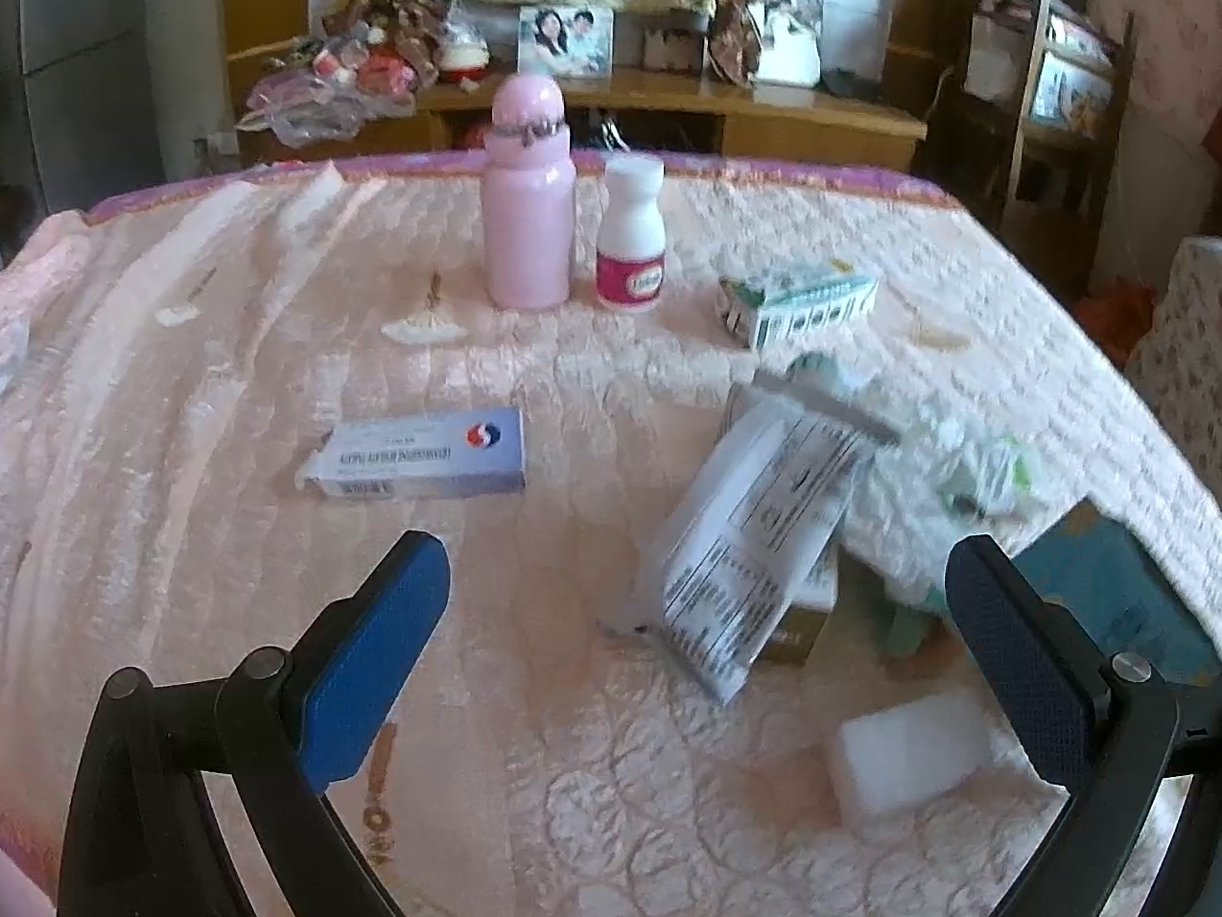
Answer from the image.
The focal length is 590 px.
The camera is separated from the white foam block near (x=908, y=751) by 169 millimeters.
In this photo, of the blue-white medicine box near (x=424, y=458) and the pink quilted table near (x=227, y=348), the one closer to the camera is the blue-white medicine box.
The estimate for the length of the white pill bottle near (x=632, y=247) is 108 millimeters.
To grasp the green-white box near (x=798, y=305), the gripper must open about 51 millimeters.
Weighing the white pill bottle near (x=632, y=247) against the printed silver wrapper near (x=755, y=550) for camera distance, the nearer is the printed silver wrapper.
In this image, the depth of the pink bottle near (x=527, y=195) is roughly 361 millimeters.
The estimated width of the printed silver wrapper near (x=755, y=550) is 54 millimeters.
